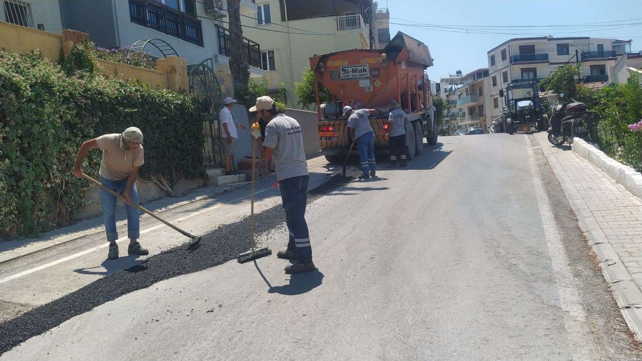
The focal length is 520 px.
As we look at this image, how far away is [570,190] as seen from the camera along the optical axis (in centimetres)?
884

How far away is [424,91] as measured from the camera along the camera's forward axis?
1797 centimetres

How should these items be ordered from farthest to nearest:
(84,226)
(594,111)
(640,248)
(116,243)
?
(594,111), (84,226), (116,243), (640,248)

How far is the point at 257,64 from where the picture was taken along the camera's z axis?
25.0m

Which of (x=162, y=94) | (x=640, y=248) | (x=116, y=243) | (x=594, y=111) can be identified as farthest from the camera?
(x=594, y=111)

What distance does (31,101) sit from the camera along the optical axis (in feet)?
23.4

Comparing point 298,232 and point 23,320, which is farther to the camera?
point 298,232

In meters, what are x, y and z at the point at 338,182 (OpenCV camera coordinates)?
(0.38, 0.05, 11.60)

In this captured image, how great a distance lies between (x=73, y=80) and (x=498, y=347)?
730cm

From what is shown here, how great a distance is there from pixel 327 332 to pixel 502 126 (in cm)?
2903

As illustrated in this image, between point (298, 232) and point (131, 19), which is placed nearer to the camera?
point (298, 232)

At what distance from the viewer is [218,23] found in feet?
72.8

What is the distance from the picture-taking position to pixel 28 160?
7.08 m

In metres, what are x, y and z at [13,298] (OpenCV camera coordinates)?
(-2.92, 1.13, 4.98)

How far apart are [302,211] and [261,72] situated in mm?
20962

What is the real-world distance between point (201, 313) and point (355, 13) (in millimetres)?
32376

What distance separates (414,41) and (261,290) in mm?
12723

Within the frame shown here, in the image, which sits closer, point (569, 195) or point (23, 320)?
point (23, 320)

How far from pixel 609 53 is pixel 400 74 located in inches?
2210

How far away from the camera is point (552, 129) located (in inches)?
643

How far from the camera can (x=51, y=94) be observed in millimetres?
7535

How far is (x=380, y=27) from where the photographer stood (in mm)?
56406

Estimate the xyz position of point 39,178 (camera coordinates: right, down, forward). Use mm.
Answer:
(-3853, -28, 7180)
